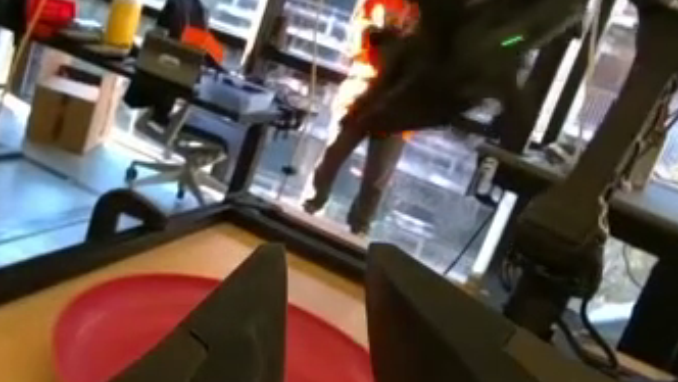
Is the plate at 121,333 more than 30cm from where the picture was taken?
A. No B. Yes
B
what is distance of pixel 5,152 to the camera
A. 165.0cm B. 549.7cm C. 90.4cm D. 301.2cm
D
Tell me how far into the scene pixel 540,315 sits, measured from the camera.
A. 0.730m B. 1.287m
A
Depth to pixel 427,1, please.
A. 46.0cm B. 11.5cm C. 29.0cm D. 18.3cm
A
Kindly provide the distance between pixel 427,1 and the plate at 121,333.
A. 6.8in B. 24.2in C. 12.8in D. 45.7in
C
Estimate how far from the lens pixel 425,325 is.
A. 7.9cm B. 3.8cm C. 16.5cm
A
